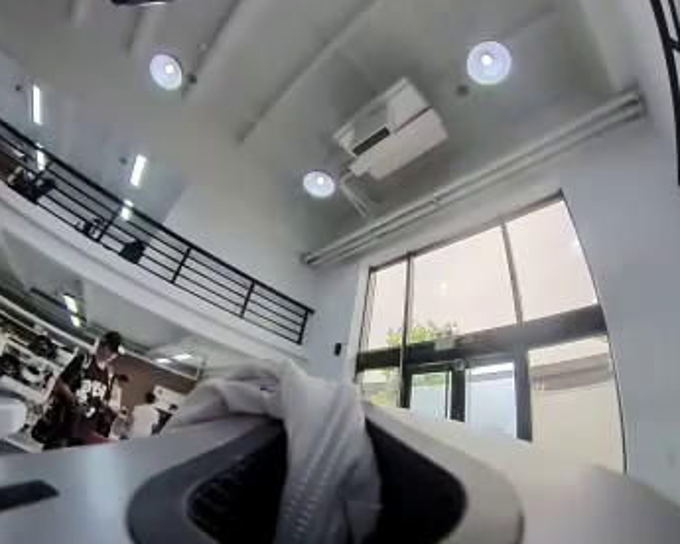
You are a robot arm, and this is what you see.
1. For this image, determine the depth of pixel (436, 328).
(a) 4.17 m
(b) 2.13 m
a
2. How much distance lies between pixel (430, 385) and pixel (381, 239), point to point?
(a) 2.75 m
(b) 1.64 m
(c) 0.98 m
(d) 0.59 m
a
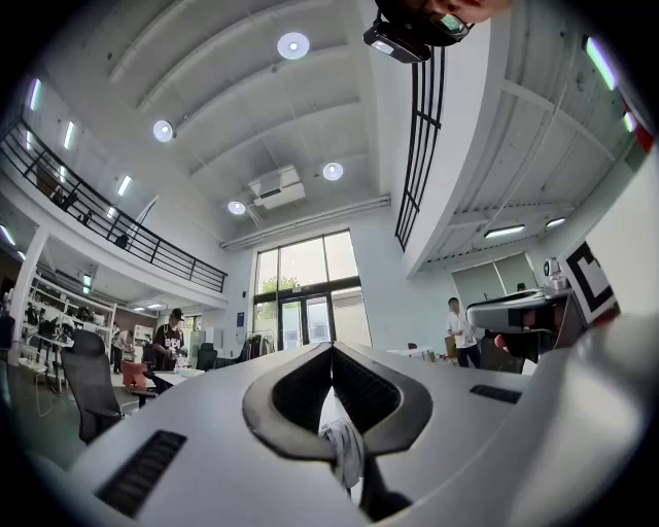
3. For this image, determine the depth of pixel (316, 198).
(a) 9.92 m
(b) 5.56 m
b
4. How much distance lies between pixel (365, 321) and pixel (309, 207), point to point?
(a) 4.29 m
(b) 2.83 m
a
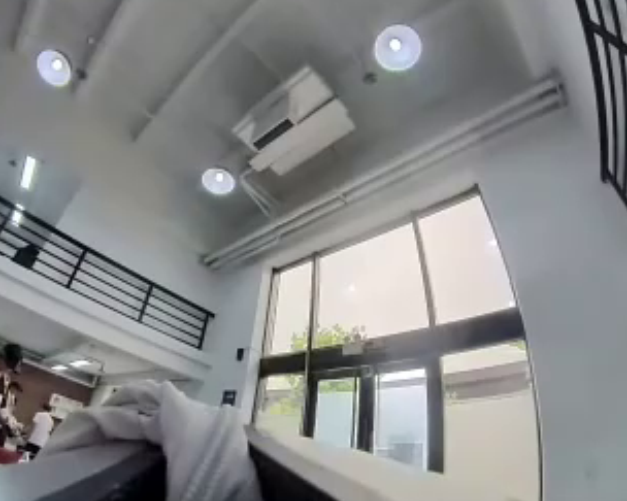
5. For this image, determine the depth of pixel (475, 357).
(a) 10.65 m
(b) 3.24 m
(c) 5.87 m
b
6. How much distance lies between pixel (277, 396) and pixel (291, 11), point to point?
(a) 5.47 m
(b) 11.87 m
a
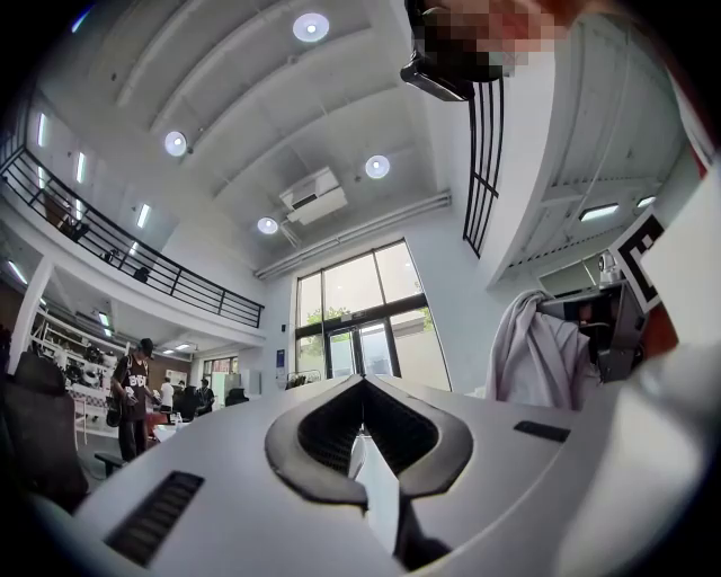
7. For this image, determine the depth of pixel (438, 290).
(a) 16.33 m
(b) 35.29 m
(c) 7.55 m
(d) 3.50 m
d
8. How much distance lies between pixel (269, 281) and pixel (293, 294), point to point?
(a) 0.78 m
(b) 2.45 m
(c) 1.38 m
(d) 0.44 m
c
